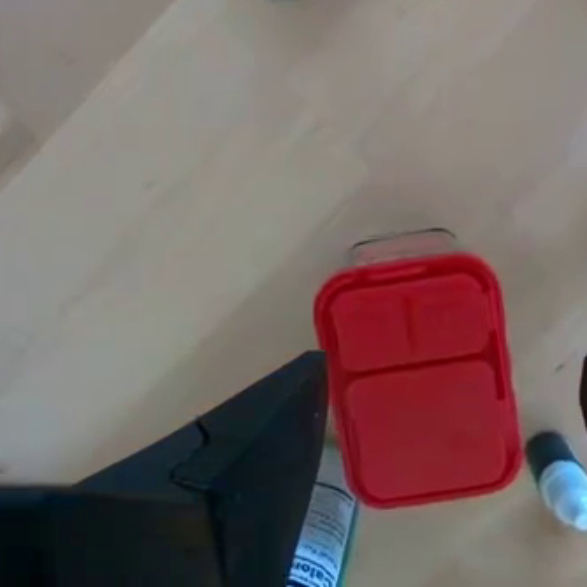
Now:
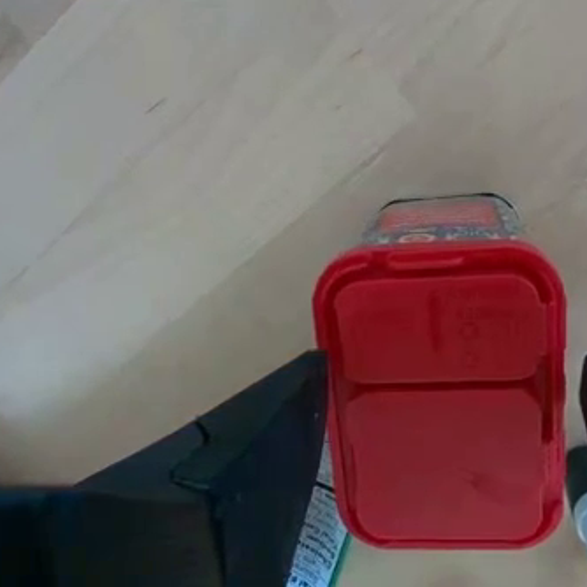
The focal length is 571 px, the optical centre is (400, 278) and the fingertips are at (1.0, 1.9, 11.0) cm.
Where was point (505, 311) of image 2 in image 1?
[459, 303]
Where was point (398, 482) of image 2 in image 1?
[392, 448]
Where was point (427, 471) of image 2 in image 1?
[414, 435]
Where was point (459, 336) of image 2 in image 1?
[428, 325]
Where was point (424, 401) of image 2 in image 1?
[405, 380]
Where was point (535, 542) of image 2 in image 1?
[503, 484]
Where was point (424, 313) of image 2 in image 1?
[400, 310]
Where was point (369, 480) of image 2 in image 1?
[369, 449]
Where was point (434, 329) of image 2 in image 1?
[408, 322]
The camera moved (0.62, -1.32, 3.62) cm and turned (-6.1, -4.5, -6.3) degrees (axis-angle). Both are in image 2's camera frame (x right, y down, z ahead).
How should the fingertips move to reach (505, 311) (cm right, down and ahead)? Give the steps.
In image 1: (459, 303)
Lens distortion: small
Corrected for the turn = (459, 303) rotated by (6.1, 4.5, 6.3) degrees = (505, 251)
Parallax in y = 251 - 311 = -60 px
Pixels from centre = 251 - 278 = -27 px
Depth = (focal length · move down - pixels from centre · move ahead) / parallax = (571 · (-1.32) - (-27) · 3.62) / (-60) = (-753.72 - (-97.74)) / (-60) = -655.98 / (-60) = 10.9 cm
Right of the camera = (x - centre x) · depth / focal length = (505 - 400) · 10.9 / 571 = 2.0 cm
Down from the camera = (y - centre y) · depth / focal length = (311 - 278) · 10.9 / 571 = 0.6 cm
Offset = (right, down, depth) - fingertips = (2.0, 0.6, 10.9) - (1.0, 1.9, 11.0) = (1.0, -1.3, -0.1) cm
Would closing now pinch that exact spot? maybe
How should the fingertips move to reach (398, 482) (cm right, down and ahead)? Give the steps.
In image 1: (392, 448)
Lens distortion: small
Corrected for the turn = (392, 448) rotated by (6.1, 4.5, 6.3) degrees = (422, 384)
Parallax in y = 384 - 482 = -98 px
Pixels from centre = 384 - 278 = 106 px
Depth = (focal length · move down - pixels from centre · move ahead) / parallax = (571 · (-1.32) - 106 · 3.62) / (-98) = (-753.72 - 383.72) / (-98) = -1137.44 / (-98) = 11.6 cm
Right of the camera = (x - centre x) · depth / focal length = (398 - 400) · 11.6 / 571 = 0.0 cm
Down from the camera = (y - centre y) · depth / focal length = (482 - 278) · 11.6 / 571 = 4.1 cm
Offset = (right, down, depth) - fingertips = (0.0, 4.1, 11.6) - (1.0, 1.9, 11.0) = (-1.0, 2.2, 0.6) cm
Would closing now pinch that exact spot? no
